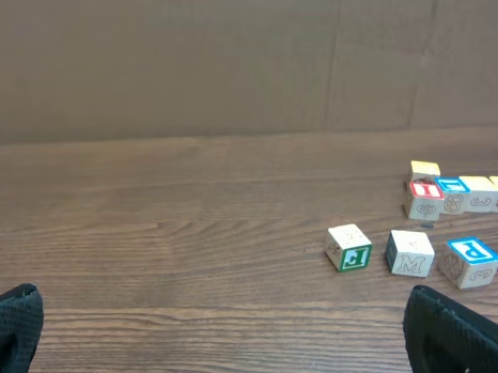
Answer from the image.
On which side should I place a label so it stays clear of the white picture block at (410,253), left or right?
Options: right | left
left
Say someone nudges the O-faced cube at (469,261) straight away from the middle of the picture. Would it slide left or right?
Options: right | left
right
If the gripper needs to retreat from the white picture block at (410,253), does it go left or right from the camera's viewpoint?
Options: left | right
left
